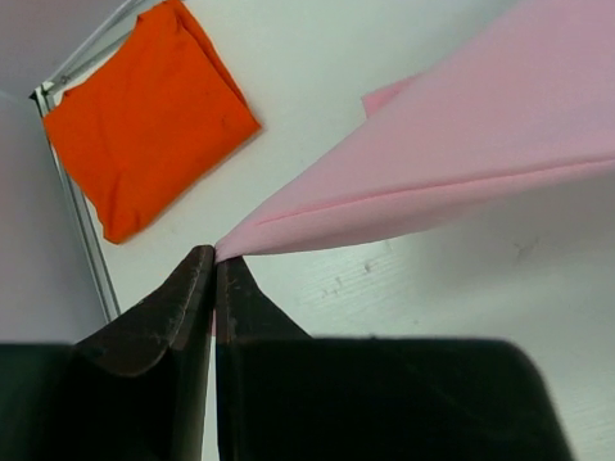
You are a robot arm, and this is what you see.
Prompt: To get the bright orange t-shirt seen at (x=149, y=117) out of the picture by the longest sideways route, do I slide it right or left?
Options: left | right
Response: right

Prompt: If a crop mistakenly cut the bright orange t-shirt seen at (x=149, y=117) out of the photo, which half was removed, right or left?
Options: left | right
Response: left

